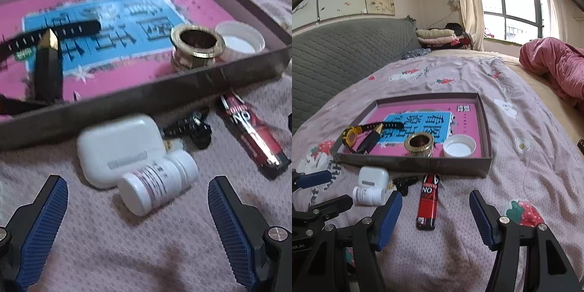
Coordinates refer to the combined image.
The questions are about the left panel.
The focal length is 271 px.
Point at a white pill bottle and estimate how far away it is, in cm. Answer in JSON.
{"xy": [157, 181], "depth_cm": 15.4}
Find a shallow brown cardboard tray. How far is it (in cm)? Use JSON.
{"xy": [119, 116], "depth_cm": 19.1}
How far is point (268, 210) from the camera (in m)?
0.16
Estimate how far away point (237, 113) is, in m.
0.21
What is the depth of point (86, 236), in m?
0.15
